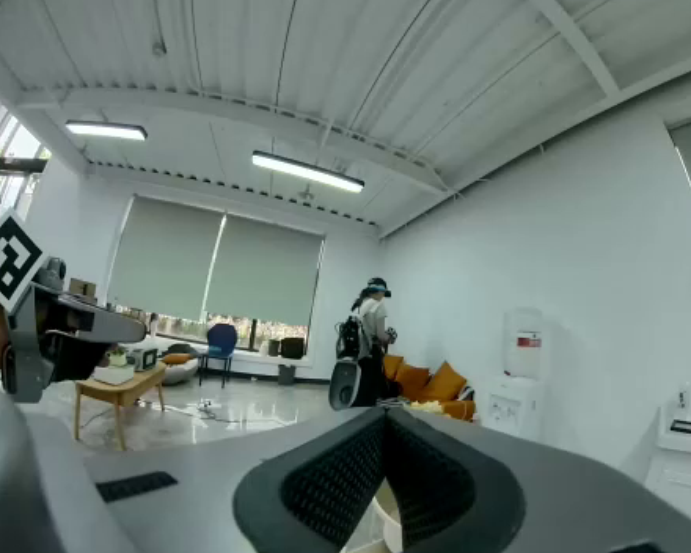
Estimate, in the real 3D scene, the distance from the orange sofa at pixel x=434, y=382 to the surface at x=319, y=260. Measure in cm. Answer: 285.2 cm
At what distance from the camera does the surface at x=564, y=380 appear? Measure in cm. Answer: 103.1 cm
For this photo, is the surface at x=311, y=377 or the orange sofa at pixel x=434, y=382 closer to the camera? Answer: the orange sofa at pixel x=434, y=382
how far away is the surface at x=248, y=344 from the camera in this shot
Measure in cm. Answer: 377.4 cm
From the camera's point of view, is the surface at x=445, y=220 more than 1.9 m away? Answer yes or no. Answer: yes
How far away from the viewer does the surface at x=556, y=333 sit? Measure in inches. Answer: 46.2 in
